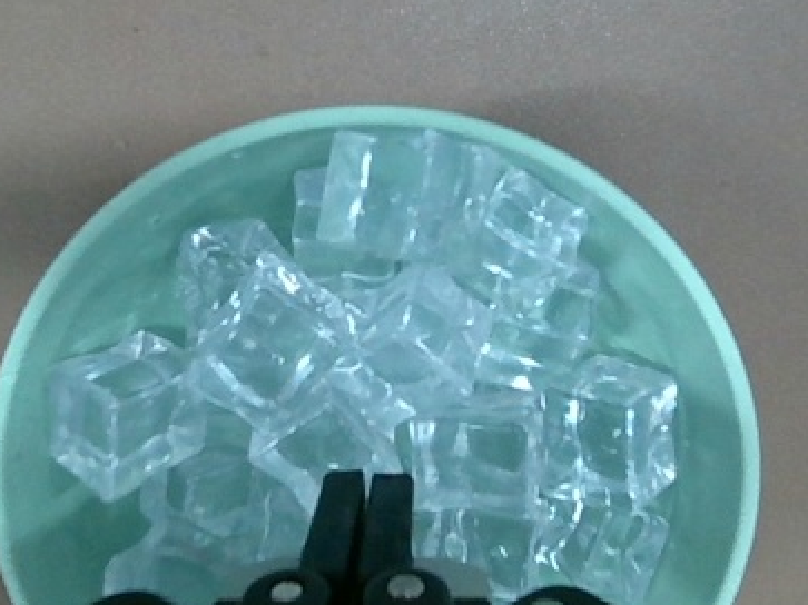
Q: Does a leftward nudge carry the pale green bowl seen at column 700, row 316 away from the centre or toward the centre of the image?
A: toward the centre
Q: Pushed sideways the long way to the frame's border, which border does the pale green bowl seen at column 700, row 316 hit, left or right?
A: left
